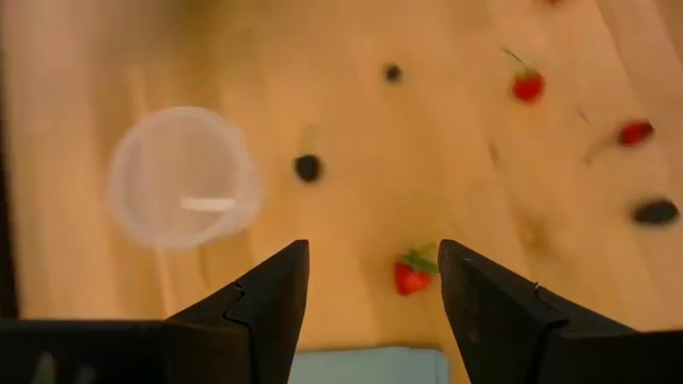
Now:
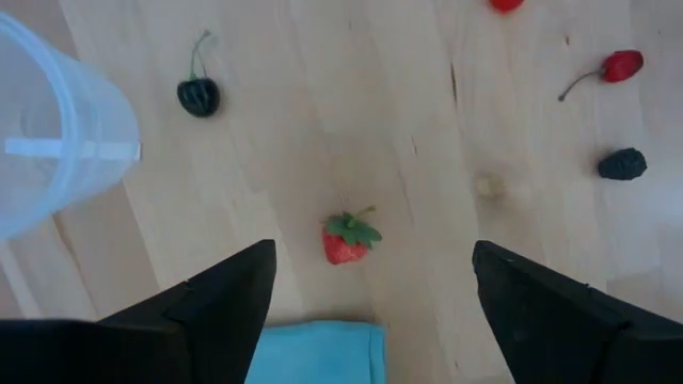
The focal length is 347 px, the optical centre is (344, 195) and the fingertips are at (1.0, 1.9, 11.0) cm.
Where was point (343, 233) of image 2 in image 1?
[410, 265]
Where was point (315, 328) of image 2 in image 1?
[386, 351]
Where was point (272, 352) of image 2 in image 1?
[350, 371]
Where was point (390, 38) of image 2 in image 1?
[441, 125]
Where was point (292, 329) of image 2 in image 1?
[367, 352]
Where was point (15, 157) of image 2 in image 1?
[183, 209]
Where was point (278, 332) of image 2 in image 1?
[354, 353]
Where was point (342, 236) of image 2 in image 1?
[409, 267]
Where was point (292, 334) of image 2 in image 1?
[367, 356]
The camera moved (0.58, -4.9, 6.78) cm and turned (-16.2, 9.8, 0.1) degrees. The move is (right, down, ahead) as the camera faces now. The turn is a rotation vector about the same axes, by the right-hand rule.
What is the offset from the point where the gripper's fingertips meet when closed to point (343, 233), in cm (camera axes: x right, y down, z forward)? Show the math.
Match in image 1: (410, 265)
Lens distortion: small
Corrected for the turn = (410, 265) rotated by (16.2, -9.8, -0.1) degrees = (349, 165)
Shift in y = 165 - 233 = -68 px
Pixels from centre = 165 - 195 = -30 px
Depth = (focal length × move down - pixels from centre × move ahead) / shift = (347 × (-4.9) - (-30) × 6.78) / (-68) = (-1700.3 - (-203.4)) / (-68) = -1496.9 / (-68) = 22.0 cm
Right of the camera = (x - centre x) × depth / focal length = (343 - 344) × 22.0 / 347 = -0.1 cm
Down from the camera = (y - centre y) × depth / focal length = (233 - 195) × 22.0 / 347 = 2.4 cm
From the fingertips = (right, down, depth) - fingertips = (-0.1, 2.4, 22.0) - (1.0, 1.9, 11.0) = (-1.1, 0.5, 11.0) cm
Is that point where the fingertips would close? no
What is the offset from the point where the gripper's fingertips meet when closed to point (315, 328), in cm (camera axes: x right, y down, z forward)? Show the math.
Match in image 1: (386, 351)
Lens distortion: small
Corrected for the turn = (386, 351) rotated by (16.2, -9.8, -0.1) degrees = (325, 243)
Shift in y = 243 - 328 = -85 px
Pixels from centre = 243 - 195 = 48 px
Depth = (focal length × move down - pixels from centre × move ahead) / shift = (347 × (-4.9) - 48 × 6.78) / (-85) = (-1700.3 - 325.44) / (-85) = -2025.74 / (-85) = 23.8 cm
Right of the camera = (x - centre x) × depth / focal length = (315 - 344) × 23.8 / 347 = -2.0 cm
Down from the camera = (y - centre y) × depth / focal length = (328 - 195) × 23.8 / 347 = 9.1 cm
From the fingertips = (right, down, depth) - fingertips = (-2.0, 9.1, 23.8) - (1.0, 1.9, 11.0) = (-3.0, 7.2, 12.8) cm
Is that point where the fingertips would close? no
